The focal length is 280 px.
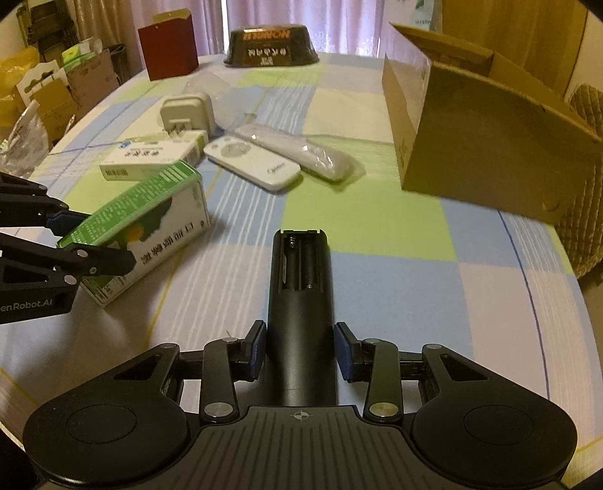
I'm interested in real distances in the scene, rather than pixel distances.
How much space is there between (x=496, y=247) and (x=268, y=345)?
21.4 centimetres

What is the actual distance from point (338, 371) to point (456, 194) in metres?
0.205

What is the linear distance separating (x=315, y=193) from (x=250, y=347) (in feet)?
0.567

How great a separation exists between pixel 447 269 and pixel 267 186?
16.5 cm

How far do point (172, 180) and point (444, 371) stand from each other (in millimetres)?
189

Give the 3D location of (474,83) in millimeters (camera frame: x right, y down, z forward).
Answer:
(130, -133, 150)

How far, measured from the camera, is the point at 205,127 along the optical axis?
28.8 centimetres

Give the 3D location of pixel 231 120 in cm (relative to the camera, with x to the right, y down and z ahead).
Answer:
(-8.7, -17.4, 31.3)

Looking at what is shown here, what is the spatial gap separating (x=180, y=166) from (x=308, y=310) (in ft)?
0.454

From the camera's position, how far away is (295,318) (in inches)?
5.69

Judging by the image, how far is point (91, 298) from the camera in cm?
18.1

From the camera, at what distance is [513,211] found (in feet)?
0.767

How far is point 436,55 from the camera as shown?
0.356m

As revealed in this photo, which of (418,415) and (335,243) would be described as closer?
(418,415)

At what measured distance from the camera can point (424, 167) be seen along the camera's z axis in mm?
227

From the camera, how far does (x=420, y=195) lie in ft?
0.815

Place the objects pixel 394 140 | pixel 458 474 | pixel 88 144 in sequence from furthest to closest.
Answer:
pixel 88 144 > pixel 394 140 > pixel 458 474

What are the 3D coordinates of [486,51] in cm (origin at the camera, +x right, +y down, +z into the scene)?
(33.0, -37.2, 31.2)

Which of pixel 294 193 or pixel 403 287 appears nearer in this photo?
pixel 403 287

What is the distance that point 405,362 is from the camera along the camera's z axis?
0.090 metres

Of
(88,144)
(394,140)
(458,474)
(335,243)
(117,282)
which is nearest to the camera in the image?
(458,474)

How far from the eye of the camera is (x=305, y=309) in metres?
0.148

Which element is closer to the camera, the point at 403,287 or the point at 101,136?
the point at 403,287
